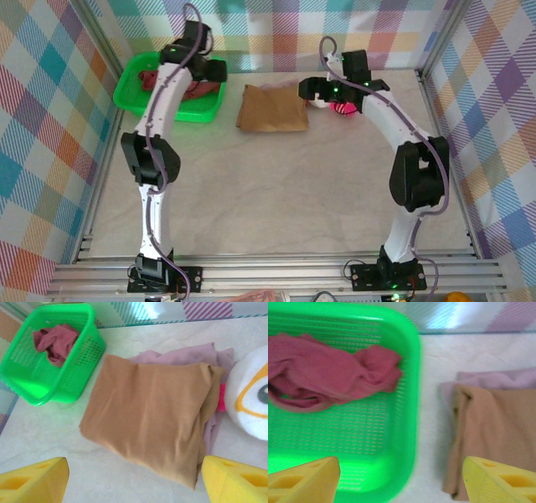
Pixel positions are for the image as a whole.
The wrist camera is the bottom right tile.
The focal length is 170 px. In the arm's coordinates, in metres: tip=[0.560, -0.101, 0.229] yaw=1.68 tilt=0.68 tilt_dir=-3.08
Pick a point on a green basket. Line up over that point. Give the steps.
Green basket: at (412, 386)
Where the gripper would land: (396, 450)
Offset right in the image ≈ 0.020 m
Offset up in the image ≈ 0.083 m
Image right, in the arm's axes = (cos(yaw), sin(yaw)) = (cos(1.68), sin(1.68)) = (-0.109, 0.994)
Image up, in the arm's axes = (-sin(yaw), cos(yaw)) = (-0.994, -0.109)
Move = offset right × image right + offset up × image up = 0.020 × (-0.109, 0.994) + 0.083 × (-0.994, -0.109) = (-0.085, 0.011) m
Goal = tip + move = (0.560, -0.101) + (-0.085, 0.011) = (0.475, -0.090) m
Length of the move = √((-0.085)² + 0.011²) = 0.086 m
Lined up to begin with (within 0.02 m)? 0.086 ≥ 0.02, so no
